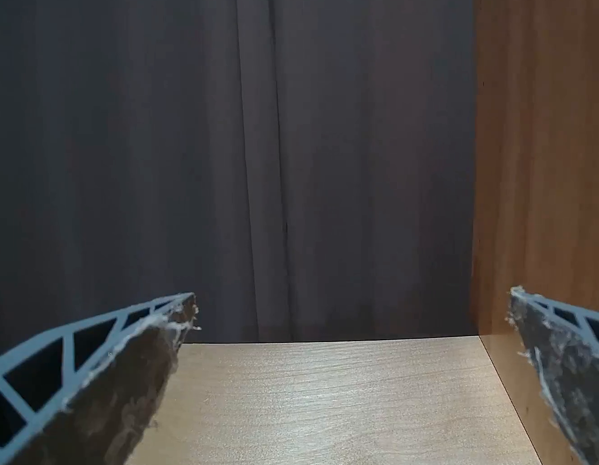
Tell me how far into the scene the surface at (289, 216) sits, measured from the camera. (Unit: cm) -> About 96.4 cm from the camera.
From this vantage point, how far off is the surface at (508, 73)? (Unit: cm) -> 29.1 cm.
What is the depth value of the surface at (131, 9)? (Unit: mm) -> It's about 872 mm away.
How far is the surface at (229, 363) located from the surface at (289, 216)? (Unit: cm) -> Straight line: 56.8 cm.
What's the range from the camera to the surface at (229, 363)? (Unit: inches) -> The depth is 16.5 in.
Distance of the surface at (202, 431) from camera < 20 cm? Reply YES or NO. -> NO
